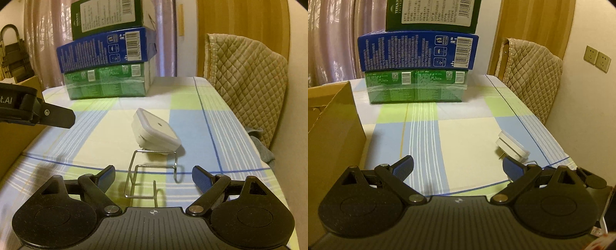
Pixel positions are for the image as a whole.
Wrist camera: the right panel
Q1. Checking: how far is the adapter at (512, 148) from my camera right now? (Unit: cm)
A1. 23

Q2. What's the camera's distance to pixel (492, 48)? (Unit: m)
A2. 0.54

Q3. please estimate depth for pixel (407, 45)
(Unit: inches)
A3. 11

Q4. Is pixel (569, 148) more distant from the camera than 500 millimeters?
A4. yes

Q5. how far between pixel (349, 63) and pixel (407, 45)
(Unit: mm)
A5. 1267

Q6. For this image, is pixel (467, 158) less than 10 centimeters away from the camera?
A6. no

